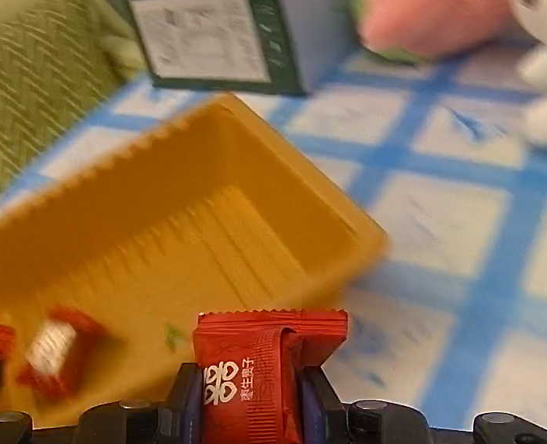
What depth would a depth sensor at the camera report for the point at (x=491, y=227)? Tell me briefly. From the lens, the point at (x=491, y=227) is about 14.0 inches away.
So how far away from us is the point at (x=123, y=307) in this picture? Tell me briefly. The estimated depth of the point at (x=123, y=307) from the camera is 15.4 inches.
Verify: the point at (x=351, y=209) has smaller depth from the camera than the point at (x=99, y=16). (Y/N) Y
